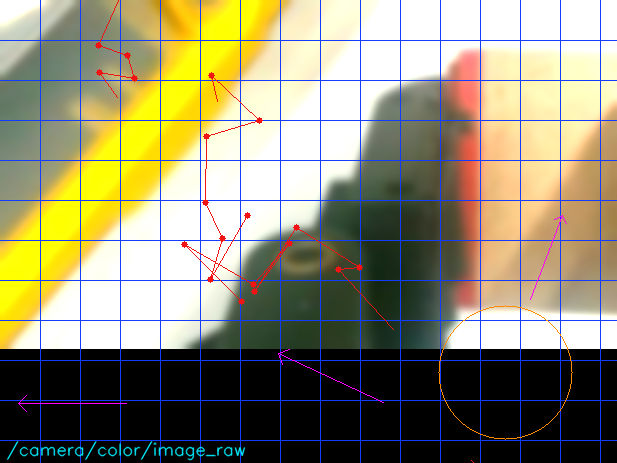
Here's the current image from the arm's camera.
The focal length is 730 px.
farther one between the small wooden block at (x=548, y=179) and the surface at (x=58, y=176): the surface at (x=58, y=176)
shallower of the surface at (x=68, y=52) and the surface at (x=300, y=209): the surface at (x=68, y=52)
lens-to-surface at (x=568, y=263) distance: 0.09 metres
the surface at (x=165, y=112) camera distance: 0.26 metres
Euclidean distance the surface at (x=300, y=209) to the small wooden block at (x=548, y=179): 0.18 metres
